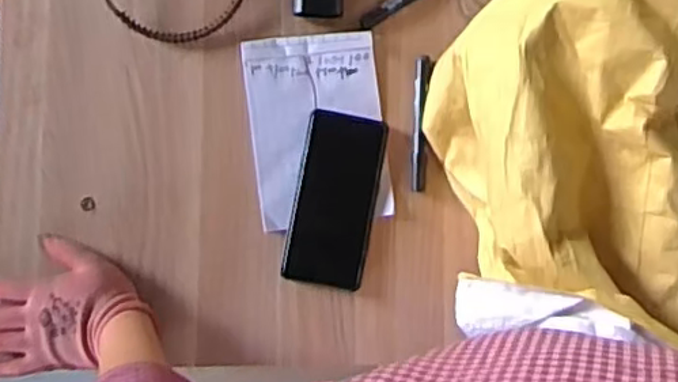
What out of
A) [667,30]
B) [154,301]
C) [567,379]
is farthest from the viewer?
[154,301]

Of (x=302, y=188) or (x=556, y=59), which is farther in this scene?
(x=302, y=188)

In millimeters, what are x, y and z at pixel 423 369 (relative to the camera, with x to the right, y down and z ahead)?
(41, 87, 372)

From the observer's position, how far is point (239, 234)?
724mm

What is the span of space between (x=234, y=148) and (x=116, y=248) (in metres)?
0.145

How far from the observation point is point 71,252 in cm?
69.1

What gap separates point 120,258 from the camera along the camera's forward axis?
71.3 cm

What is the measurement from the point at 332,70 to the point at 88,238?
28.0cm

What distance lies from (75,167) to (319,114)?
238 millimetres

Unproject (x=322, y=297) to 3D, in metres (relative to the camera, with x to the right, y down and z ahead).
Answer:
(-0.016, 0.101, 0.725)

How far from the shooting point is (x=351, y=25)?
2.448ft

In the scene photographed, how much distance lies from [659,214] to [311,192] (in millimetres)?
312

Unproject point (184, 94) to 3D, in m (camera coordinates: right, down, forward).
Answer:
(-0.149, -0.093, 0.736)

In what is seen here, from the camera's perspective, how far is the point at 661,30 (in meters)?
0.544

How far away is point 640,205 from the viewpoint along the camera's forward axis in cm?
55.4

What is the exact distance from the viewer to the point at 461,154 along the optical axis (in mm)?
716

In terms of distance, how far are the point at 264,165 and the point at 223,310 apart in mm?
143

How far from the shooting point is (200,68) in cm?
73.7

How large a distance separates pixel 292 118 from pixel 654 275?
0.352m

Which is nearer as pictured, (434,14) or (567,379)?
(567,379)

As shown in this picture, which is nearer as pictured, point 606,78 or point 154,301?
point 606,78

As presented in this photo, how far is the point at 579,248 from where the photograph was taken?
1.753ft

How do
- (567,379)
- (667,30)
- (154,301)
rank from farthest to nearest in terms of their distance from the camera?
(154,301)
(667,30)
(567,379)
